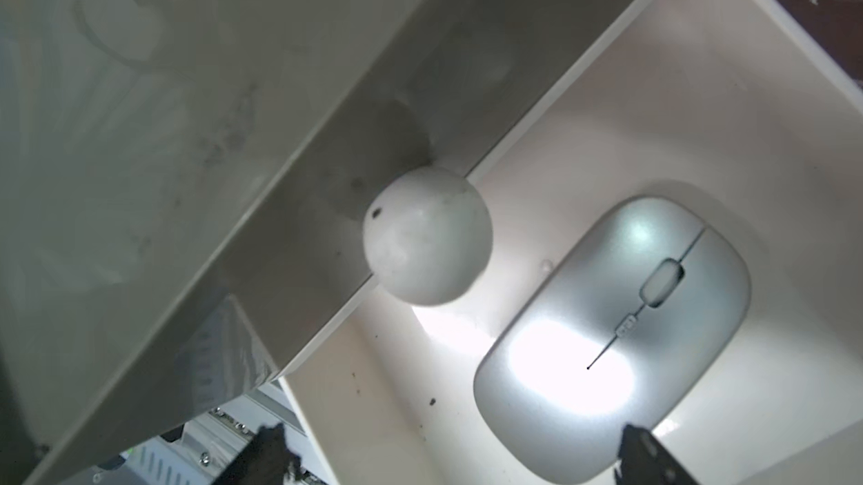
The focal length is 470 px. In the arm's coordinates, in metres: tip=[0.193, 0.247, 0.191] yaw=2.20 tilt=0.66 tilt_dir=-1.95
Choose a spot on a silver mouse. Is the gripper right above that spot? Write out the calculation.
Silver mouse: at (614, 339)
Where the gripper would land: (544, 346)
Gap right in the picture: about 0.027 m
Gap up in the picture: about 0.004 m
Picture right, in the arm's axes = (cos(yaw), sin(yaw)) = (cos(2.20), sin(2.20)) = (-0.589, 0.808)
Picture up, in the arm's axes = (-sin(yaw), cos(yaw)) = (-0.808, -0.589)
Move = gap right * picture right + gap up * picture up = 0.027 * (-0.589, 0.808) + 0.004 * (-0.808, -0.589) = (-0.019, 0.019) m
New position = tip + move = (0.193, 0.247) + (-0.019, 0.019) = (0.174, 0.266) m
Length of the move = sqrt((-0.019)^2 + 0.019^2) = 0.027 m
Lined up (within 0.02 m)? 0.027 >= 0.02, so no
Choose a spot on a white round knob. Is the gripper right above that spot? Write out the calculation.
White round knob: at (427, 235)
Where the gripper would land: (544, 346)
Gap right in the picture: about -0.001 m
Gap up in the picture: about 0.041 m
Picture right, in the arm's axes = (cos(yaw), sin(yaw)) = (cos(2.20), sin(2.20)) = (-0.589, 0.808)
Picture up, in the arm's axes = (-sin(yaw), cos(yaw)) = (-0.808, -0.589)
Move = gap right * picture right + gap up * picture up = -0.001 * (-0.589, 0.808) + 0.041 * (-0.808, -0.589) = (-0.033, -0.025) m
New position = tip + move = (0.193, 0.247) + (-0.033, -0.025) = (0.160, 0.222) m
Length of the move = sqrt((-0.033)^2 + (-0.025)^2) = 0.041 m
Lined up (within 0.02 m)? 0.041 >= 0.02, so no
